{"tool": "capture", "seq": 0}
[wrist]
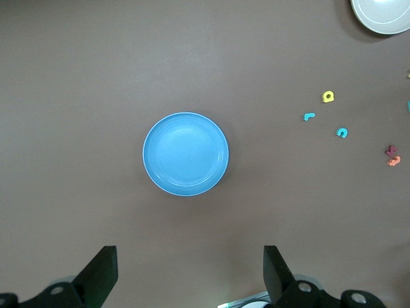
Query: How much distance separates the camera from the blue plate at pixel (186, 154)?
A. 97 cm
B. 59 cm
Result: B.
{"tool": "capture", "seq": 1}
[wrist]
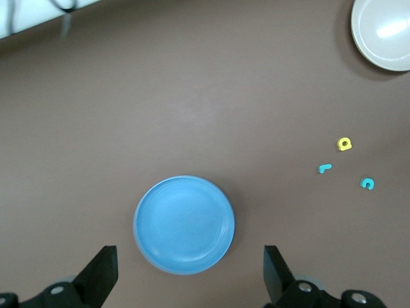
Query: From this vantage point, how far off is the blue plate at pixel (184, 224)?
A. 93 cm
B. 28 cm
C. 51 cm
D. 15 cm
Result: C.
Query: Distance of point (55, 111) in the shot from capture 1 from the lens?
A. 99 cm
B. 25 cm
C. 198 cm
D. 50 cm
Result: D.
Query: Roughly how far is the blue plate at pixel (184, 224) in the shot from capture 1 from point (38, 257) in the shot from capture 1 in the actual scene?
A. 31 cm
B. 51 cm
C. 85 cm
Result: A.
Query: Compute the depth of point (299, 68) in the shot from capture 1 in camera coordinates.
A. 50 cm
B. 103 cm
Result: A.
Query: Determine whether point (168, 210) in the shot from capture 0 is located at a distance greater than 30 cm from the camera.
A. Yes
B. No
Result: A.
